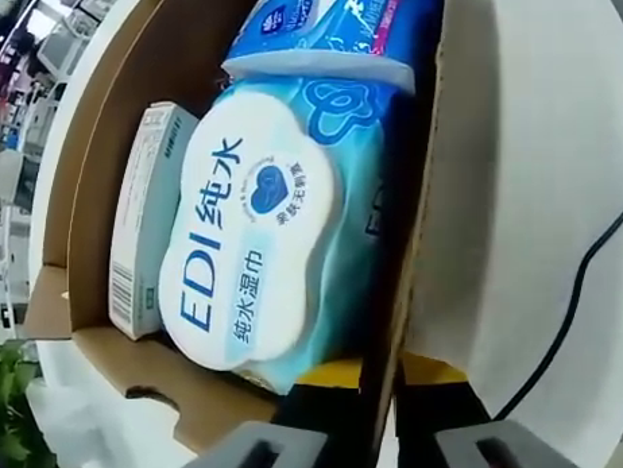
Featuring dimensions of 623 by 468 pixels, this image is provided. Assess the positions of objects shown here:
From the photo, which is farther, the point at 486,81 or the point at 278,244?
the point at 486,81

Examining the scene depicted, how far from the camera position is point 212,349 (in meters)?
0.095

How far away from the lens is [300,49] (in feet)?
0.323

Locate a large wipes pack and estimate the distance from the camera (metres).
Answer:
(263, 242), 0.090 metres

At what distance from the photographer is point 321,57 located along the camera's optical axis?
97mm

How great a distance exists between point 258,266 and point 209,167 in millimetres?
42

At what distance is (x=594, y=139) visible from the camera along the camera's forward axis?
93 mm

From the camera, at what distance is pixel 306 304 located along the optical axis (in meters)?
0.084

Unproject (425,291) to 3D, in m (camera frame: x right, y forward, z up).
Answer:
(0.054, 0.126, -0.028)

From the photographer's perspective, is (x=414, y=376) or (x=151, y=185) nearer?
(x=414, y=376)

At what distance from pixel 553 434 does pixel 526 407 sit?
0.112 ft

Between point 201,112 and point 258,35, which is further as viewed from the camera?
point 201,112

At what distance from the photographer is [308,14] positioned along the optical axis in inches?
3.99

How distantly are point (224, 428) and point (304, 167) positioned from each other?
0.089 metres

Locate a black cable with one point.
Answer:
(602,242)

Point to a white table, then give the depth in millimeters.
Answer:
[534, 173], 108 millimeters

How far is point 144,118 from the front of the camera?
121 millimetres

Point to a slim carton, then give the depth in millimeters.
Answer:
(143, 220), 114 millimeters

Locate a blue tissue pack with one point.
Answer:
(339, 11)

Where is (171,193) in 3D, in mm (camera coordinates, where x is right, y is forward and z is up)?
(-68, 124, 18)

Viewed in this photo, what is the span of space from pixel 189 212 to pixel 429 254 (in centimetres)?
10.8

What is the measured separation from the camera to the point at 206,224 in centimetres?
9.9
